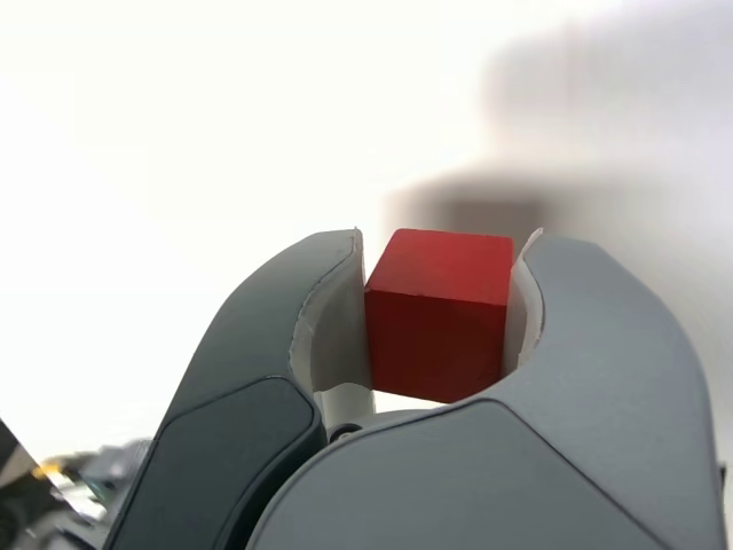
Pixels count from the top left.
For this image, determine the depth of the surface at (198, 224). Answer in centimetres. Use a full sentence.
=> The surface at (198, 224) appears at a camera distance of 25.3cm.
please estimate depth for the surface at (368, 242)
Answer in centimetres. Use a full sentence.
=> The range from the camera to the surface at (368, 242) is 23.3cm.
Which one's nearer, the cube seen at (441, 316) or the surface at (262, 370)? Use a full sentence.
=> Measured from the camera, the closer of the cube seen at (441, 316) and the surface at (262, 370) is the surface at (262, 370).
